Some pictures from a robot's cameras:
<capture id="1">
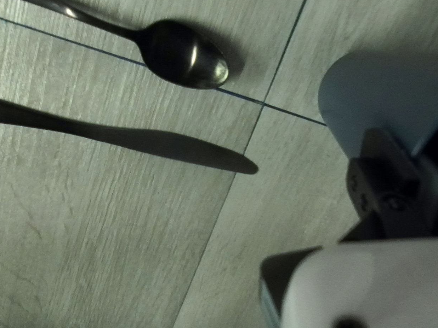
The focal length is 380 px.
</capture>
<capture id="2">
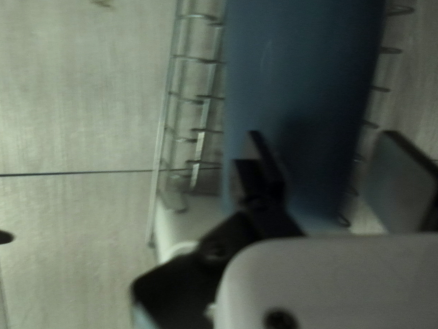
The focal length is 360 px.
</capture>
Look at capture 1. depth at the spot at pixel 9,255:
12.9 inches
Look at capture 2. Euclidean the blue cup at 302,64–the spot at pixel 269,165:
1.9 inches
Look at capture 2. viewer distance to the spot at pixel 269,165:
5.2 inches
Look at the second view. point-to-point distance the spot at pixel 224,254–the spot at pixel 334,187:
3.1 inches
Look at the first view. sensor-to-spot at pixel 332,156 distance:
12.7 inches
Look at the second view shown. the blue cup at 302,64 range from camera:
5.9 inches
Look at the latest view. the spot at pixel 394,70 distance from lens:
12.9 inches
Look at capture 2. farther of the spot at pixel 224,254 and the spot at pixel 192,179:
the spot at pixel 192,179
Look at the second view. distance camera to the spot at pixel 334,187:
6.5 inches
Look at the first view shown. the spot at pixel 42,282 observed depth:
13.5 inches
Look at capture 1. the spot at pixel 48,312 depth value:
14.1 inches
